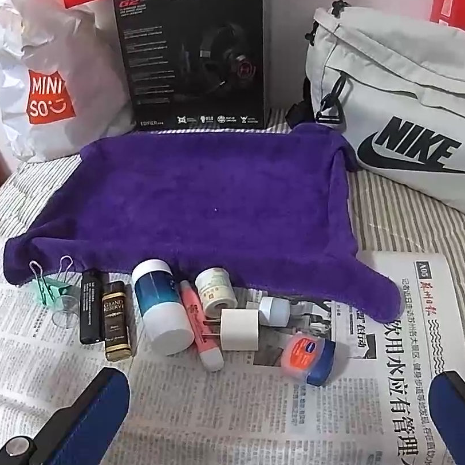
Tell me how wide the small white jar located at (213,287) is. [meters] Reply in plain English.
The small white jar located at (213,287) is approximately 0.028 meters in width.
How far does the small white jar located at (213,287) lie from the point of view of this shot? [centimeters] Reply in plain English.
In camera coordinates, the small white jar located at (213,287) has a depth of 27.5 centimeters.
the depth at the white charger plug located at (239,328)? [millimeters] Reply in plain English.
The white charger plug located at (239,328) appears at a camera distance of 255 millimeters.
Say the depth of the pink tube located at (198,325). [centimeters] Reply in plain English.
The distance from the camera to the pink tube located at (198,325) is 27.2 centimeters.
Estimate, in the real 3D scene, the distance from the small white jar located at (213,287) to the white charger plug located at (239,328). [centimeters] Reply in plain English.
The distance from the small white jar located at (213,287) to the white charger plug located at (239,328) is 4.3 centimeters.
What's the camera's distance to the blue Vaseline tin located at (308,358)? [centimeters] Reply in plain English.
The distance from the camera to the blue Vaseline tin located at (308,358) is 24.4 centimeters.
